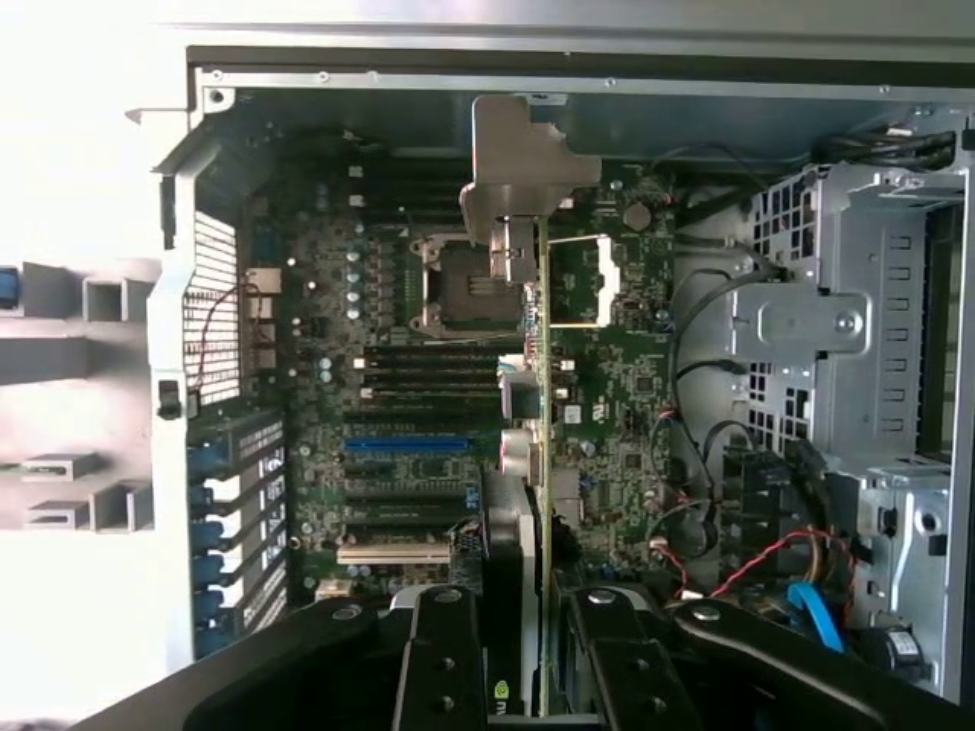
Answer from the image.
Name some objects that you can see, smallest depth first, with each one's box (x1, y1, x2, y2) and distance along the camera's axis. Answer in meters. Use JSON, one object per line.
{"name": "blue cable", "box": [786, 582, 844, 653], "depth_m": 0.320}
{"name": "gray plastic block", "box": [82, 279, 152, 323], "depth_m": 0.405}
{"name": "gray plastic block", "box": [0, 262, 78, 320], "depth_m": 0.418}
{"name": "gray plastic block", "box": [21, 452, 101, 481], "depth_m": 0.423}
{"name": "gray plastic block", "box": [24, 501, 90, 530], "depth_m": 0.426}
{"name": "gray plastic block", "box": [88, 481, 152, 531], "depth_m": 0.432}
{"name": "green motherboard", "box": [250, 149, 673, 597], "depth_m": 0.437}
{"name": "gray plastic block", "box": [0, 338, 90, 385], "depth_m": 0.440}
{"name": "black cable", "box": [676, 180, 769, 228], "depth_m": 0.451}
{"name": "black cable", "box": [676, 359, 748, 381], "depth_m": 0.452}
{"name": "black cable", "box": [675, 233, 771, 268], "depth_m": 0.453}

